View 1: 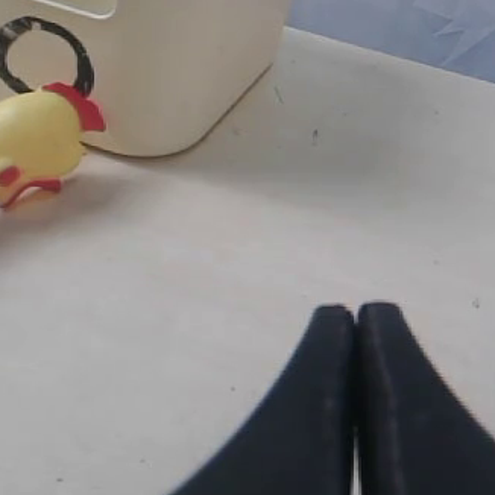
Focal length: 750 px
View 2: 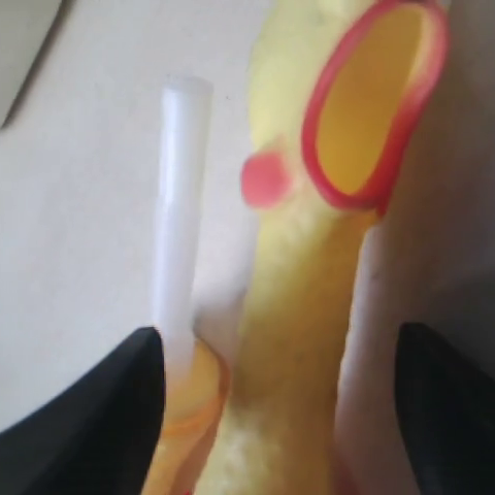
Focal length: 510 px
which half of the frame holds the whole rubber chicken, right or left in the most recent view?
right
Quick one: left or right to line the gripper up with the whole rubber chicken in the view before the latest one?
left
